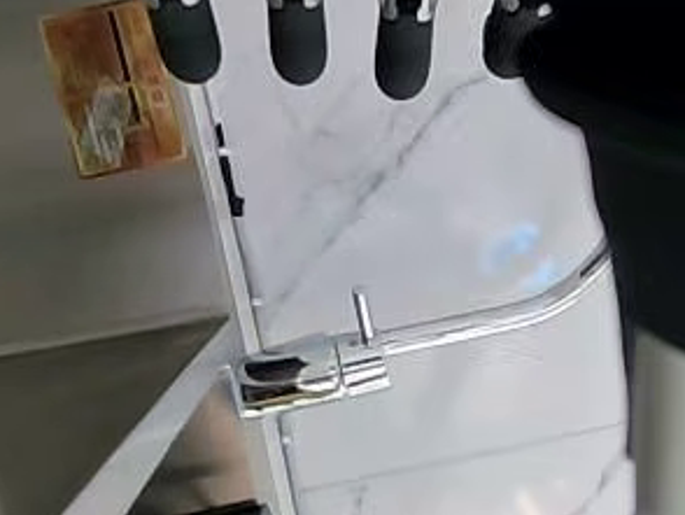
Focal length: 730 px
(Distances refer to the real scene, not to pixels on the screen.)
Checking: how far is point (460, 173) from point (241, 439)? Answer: approximately 28.5 centimetres
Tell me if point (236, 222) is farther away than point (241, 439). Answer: yes
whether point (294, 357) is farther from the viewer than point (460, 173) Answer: no
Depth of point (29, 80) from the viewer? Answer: approximately 49.7 centimetres
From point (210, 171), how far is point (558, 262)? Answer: approximately 30.3 centimetres
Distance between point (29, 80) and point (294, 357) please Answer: approximately 25.6 centimetres
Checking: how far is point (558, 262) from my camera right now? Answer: approximately 61.7 centimetres
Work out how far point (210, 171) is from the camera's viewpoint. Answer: approximately 54.3 centimetres
